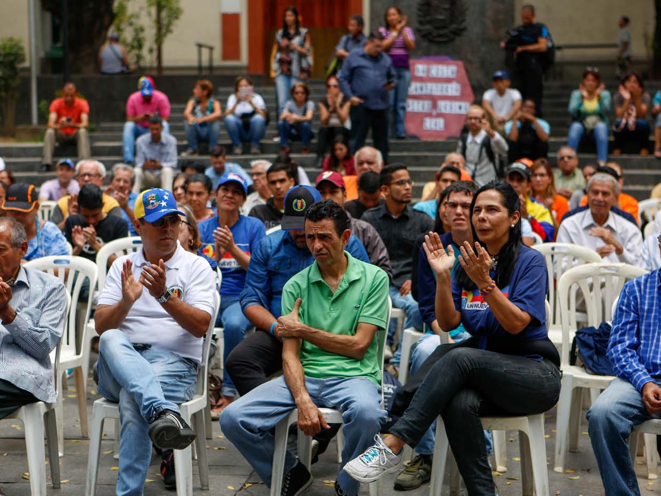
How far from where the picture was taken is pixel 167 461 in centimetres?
501

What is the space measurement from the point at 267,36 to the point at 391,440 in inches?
620

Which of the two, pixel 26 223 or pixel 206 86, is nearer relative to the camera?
pixel 26 223

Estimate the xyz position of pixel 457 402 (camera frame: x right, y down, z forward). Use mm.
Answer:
(582, 707, 4288)

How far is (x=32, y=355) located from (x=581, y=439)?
334 cm

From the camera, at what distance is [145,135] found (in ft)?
39.3

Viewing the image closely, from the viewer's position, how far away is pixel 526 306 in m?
4.38

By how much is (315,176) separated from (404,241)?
5384 millimetres

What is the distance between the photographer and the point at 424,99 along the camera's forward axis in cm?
1350

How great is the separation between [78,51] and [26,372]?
561 inches

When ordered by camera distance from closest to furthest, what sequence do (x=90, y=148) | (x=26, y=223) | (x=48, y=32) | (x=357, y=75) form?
1. (x=26, y=223)
2. (x=357, y=75)
3. (x=90, y=148)
4. (x=48, y=32)

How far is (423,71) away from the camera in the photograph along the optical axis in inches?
537

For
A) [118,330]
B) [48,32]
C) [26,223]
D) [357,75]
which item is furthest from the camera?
[48,32]

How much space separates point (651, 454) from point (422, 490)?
4.35ft

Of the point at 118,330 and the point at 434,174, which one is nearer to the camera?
the point at 118,330

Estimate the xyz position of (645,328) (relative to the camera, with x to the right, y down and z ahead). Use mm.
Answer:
(1572, 401, 4687)

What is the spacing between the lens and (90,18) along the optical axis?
58.3ft

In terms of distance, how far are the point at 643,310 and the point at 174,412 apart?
7.77ft

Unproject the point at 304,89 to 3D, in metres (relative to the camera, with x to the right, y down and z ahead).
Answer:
(-0.36, -2.14, 12.65)

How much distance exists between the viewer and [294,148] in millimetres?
13099

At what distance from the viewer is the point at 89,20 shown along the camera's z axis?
1776 centimetres

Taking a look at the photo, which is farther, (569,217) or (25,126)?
(25,126)

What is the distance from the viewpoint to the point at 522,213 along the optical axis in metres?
7.26
